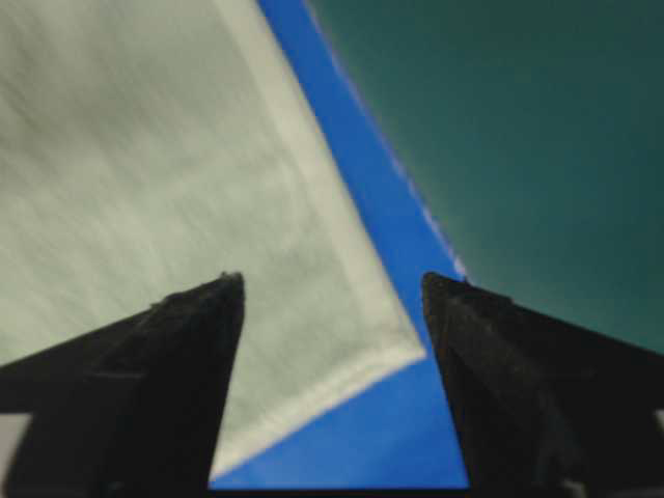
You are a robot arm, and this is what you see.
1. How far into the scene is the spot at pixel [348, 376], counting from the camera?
0.358 meters
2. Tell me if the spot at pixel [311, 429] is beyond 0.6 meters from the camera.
no
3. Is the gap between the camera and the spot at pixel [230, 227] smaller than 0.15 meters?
no
